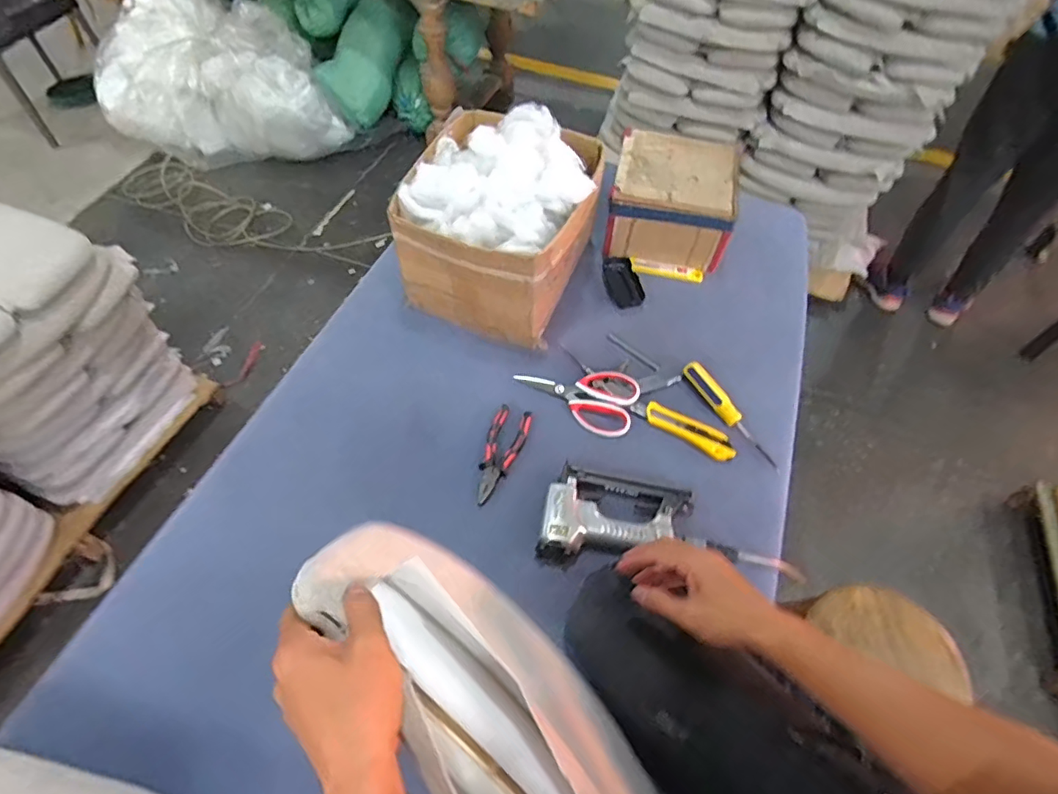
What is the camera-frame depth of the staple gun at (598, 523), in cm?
70.0
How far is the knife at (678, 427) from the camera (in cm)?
80.2
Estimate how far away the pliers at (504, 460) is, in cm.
76.8
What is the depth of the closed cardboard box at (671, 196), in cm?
99.6
